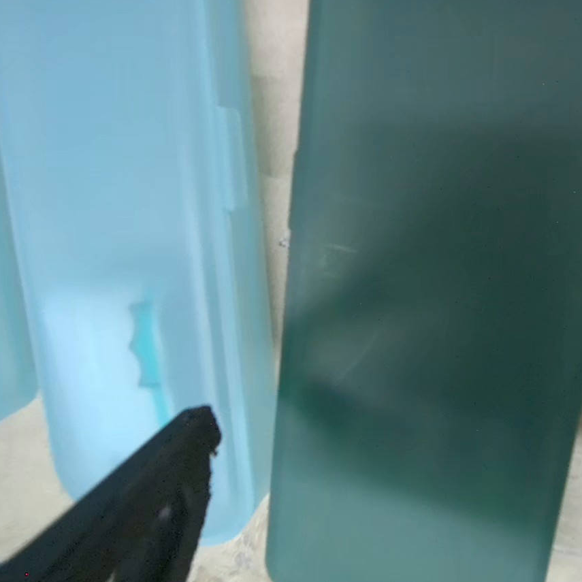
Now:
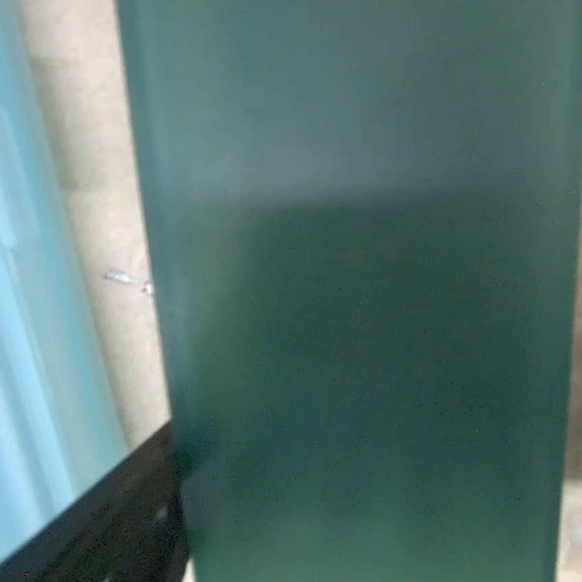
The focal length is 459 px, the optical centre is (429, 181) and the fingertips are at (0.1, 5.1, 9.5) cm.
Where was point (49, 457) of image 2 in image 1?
[231, 371]
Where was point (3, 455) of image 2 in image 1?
[202, 364]
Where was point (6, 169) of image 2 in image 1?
[233, 155]
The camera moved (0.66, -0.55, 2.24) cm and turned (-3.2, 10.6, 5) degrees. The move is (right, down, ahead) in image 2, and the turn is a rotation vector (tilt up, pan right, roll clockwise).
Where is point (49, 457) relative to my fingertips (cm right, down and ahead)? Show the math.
In image 1: (231, 371)
Lens distortion: small
Corrected for the turn = (231, 371) rotated by (3.2, -10.6, -5) degrees = (145, 380)
Parallax in x = 145 - 49 = 96 px
Pixels from centre = 145 - 429 = -284 px
Depth = (focal length × move right - pixels from centre × move ahead) / parallax = (459 × 0.66 - (-284) × 2.24) / 96 = (302.94 - (-636.16)) / 96 = 939.1 / 96 = 9.8 cm
Right of the camera ≈ -8.1 cm
Down from the camera ≈ 5.5 cm
From the fingertips = (right, down, depth) - fingertips = (-8.1, 5.5, 9.8) - (0.1, 5.1, 9.5) = (-8.2, 0.4, 0.3) cm
If I closed now, would that point be between the fingertips? no
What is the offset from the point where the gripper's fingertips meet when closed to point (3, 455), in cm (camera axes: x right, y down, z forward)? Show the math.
In image 1: (202, 364)
Lens distortion: small
Corrected for the turn = (202, 364) rotated by (3.2, -10.6, -5) degrees = (110, 378)
Parallax in x = 110 - 3 = 107 px
Pixels from centre = 110 - 429 = -319 px
Depth = (focal length × move right - pixels from centre × move ahead) / parallax = (459 × 0.66 - (-319) × 2.24) / 107 = (302.94 - (-714.56)) / 107 = 1017.5 / 107 = 9.5 cm
Right of the camera ≈ -8.9 cm
Down from the camera ≈ 5.3 cm
From the fingertips = (right, down, depth) - fingertips = (-8.9, 5.3, 9.5) - (0.1, 5.1, 9.5) = (-9.0, 0.2, 0.0) cm
If I closed now, would that point be between the fingertips? no
